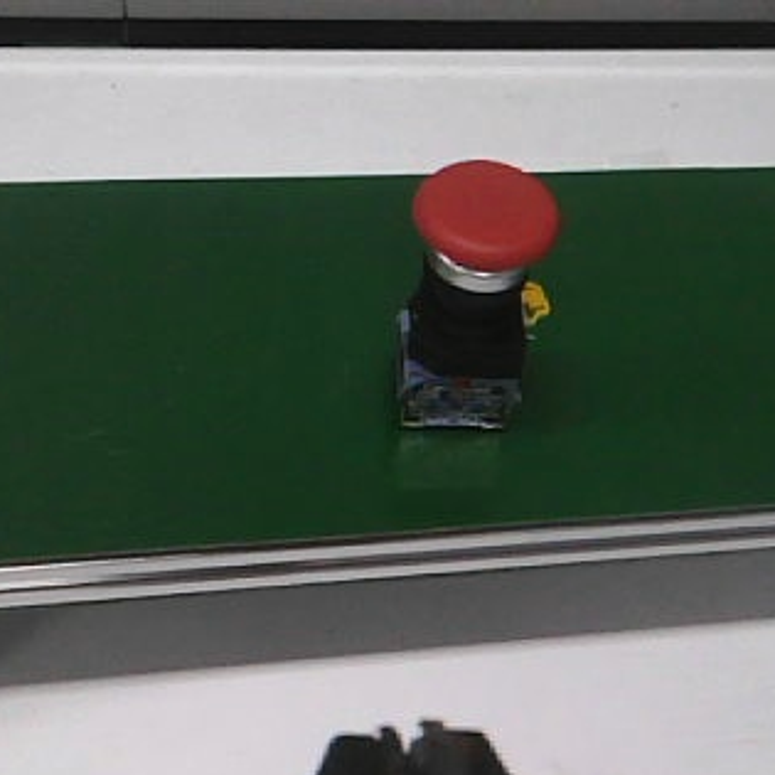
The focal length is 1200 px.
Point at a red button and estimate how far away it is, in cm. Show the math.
Location: (488, 215)
Edge pixels: (414, 215), (559, 215)
Span in the image = 559 - 414 = 145 px
Physical span ≈ 3.8 cm
Depth = focal length × physical span / span in the image = 1200 × 3.8 / 145 = 31.4 cm
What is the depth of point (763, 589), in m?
0.427
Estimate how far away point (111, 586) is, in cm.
33.3
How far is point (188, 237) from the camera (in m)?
0.395
